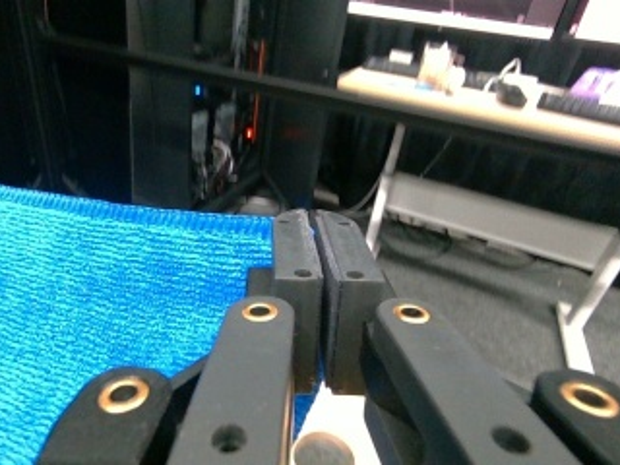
Order the surface at [338, 200] and the surface at [560, 66] by distance to the camera: which is closest? -> The surface at [560, 66]
I want the one farther from the camera, the surface at [49, 93] or the surface at [588, 55]. -> The surface at [588, 55]
depth of the surface at [460, 179] -> Around 1.82 meters
For this image, determine the depth of the surface at [241, 109]. -> Around 1.89 meters
From the camera, how far is the surface at [545, 233]? -> Around 1.46 meters
Say how far the surface at [588, 55] is from the surface at [241, 109]. -> Around 1.30 meters
distance the surface at [545, 233] and the surface at [560, 66] -> Around 0.58 meters
